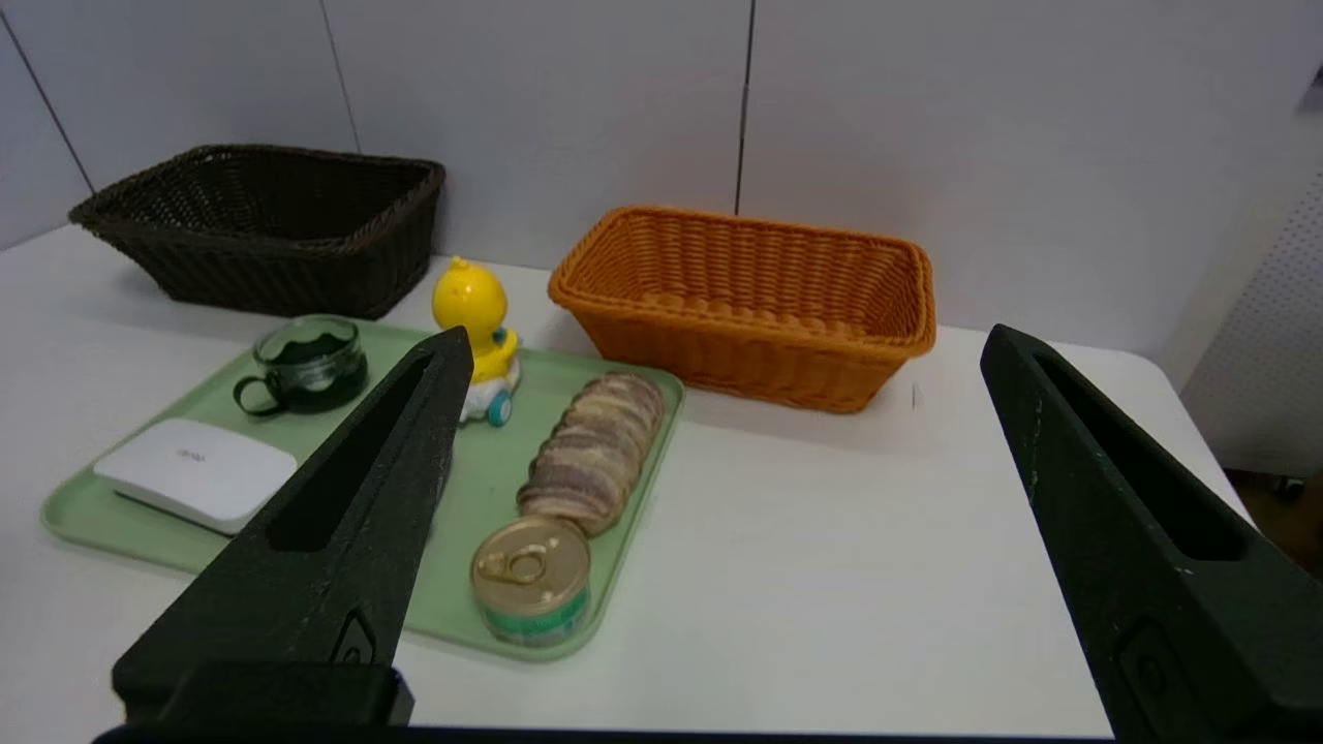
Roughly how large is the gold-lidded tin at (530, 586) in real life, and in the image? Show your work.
Real size ~ 7.0 cm
Opposite edges: (530, 517), (530, 646)
Size in the image = 646 - 517 = 129 px
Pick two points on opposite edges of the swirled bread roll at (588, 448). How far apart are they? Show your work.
Real size ~ 6.3 cm
Opposite edges: (552, 433), (640, 470)
Size in the image = sqrt((640 - 552)**2 + (470 - 433)**2) = 95 px
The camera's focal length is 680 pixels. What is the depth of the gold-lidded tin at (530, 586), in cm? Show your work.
Distance from the camera = focal length * real size / size in the image = 680 * 7.0 / 129 = 36.9 cm
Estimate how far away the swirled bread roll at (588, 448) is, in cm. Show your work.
Distance from the camera = focal length * real size / size in the image = 680 * 6.3 / 95 = 45.1 cm
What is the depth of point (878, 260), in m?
0.609
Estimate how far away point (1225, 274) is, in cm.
58.0
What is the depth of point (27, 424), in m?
0.495
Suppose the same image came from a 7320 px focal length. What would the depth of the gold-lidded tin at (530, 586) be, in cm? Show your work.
Distance from the camera = focal length * real size / size in the image = 7320 * 7.0 / 129 = 397.2 cm
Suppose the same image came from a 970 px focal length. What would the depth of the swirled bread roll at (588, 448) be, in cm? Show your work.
Distance from the camera = focal length * real size / size in the image = 970 * 6.3 / 95 = 64.3 cm
